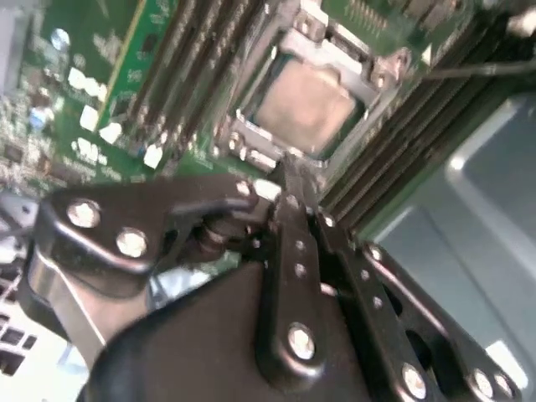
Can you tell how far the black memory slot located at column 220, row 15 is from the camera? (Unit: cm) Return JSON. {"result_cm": 15.5}
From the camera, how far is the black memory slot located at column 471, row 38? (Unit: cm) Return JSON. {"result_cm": 16.0}
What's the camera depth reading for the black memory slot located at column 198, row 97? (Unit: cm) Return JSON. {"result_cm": 17.6}
